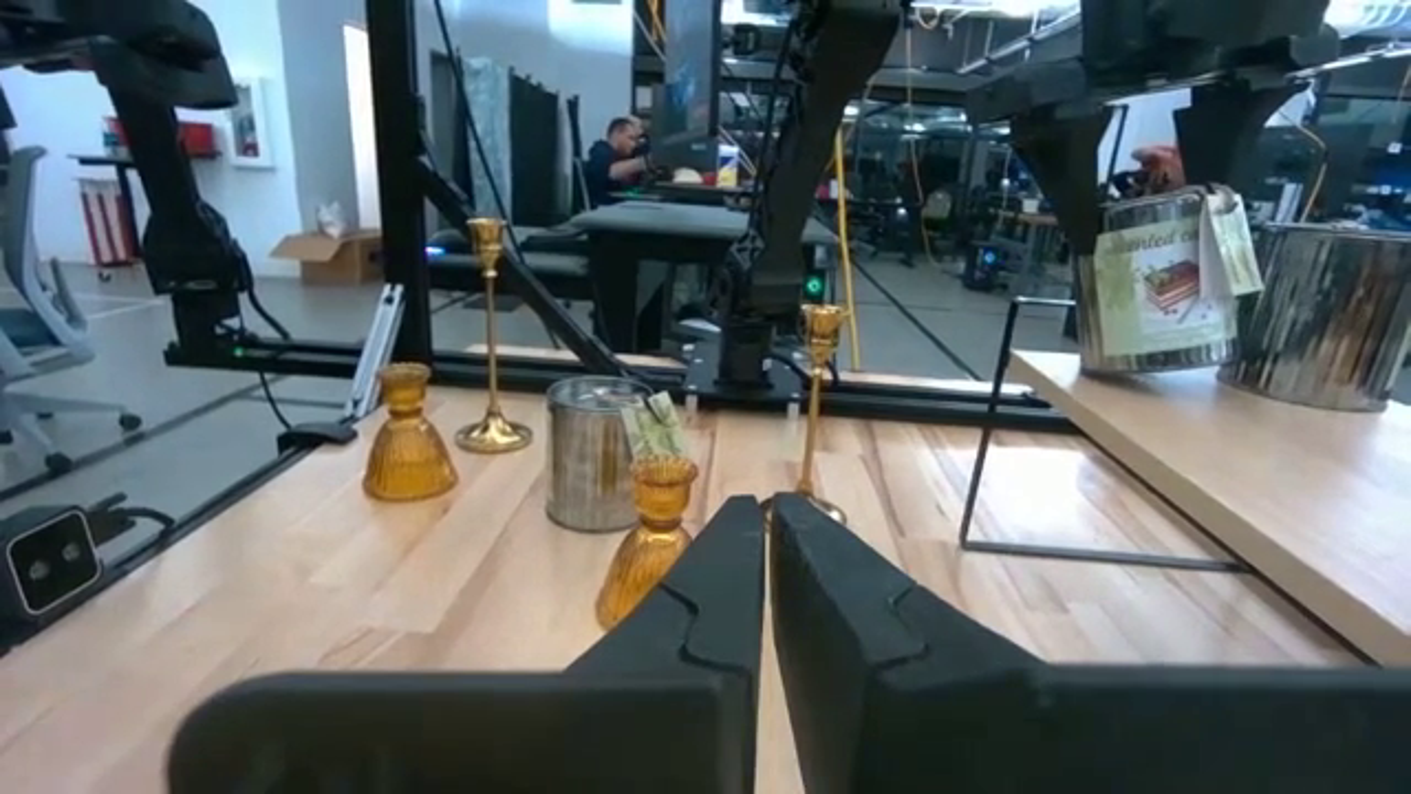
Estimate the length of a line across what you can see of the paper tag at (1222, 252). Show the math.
Physical size ≈ 5.3 cm
Edge pixels: (1209, 195), (1233, 296)
Size in the image = √((1233 - 1209)² + (296 - 195)²) = 104 px
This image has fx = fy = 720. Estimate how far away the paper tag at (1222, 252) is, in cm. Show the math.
Depth = focal length · physical size / size in the image = 720 · 5.3 / 104 = 36.7 cm
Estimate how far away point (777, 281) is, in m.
0.700
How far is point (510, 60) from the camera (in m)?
5.217
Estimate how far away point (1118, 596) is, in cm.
46.0
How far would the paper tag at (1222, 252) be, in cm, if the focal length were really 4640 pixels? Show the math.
Depth = focal length · physical size / size in the image = 4640 · 5.3 / 104 = 236.5 cm
